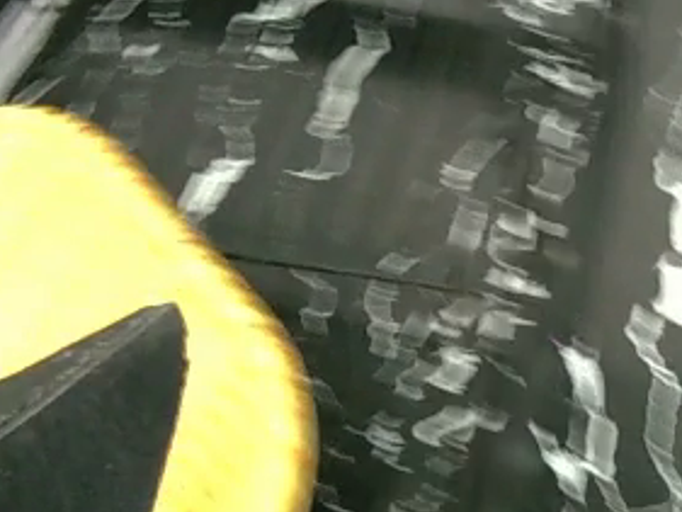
1. Is point <214, 71> or point <13, 309> the nearer one?
It looks like point <13, 309> is nearer.
2. need distance point <139, 285> to point <88, 32>
roughly 0.199 meters
3. Depth to point <319, 192>, please.
Roughly 0.352 meters from the viewpoint.
4. Estimate how far from the lens point <139, 285> is.
Roughly 0.267 meters from the viewpoint.
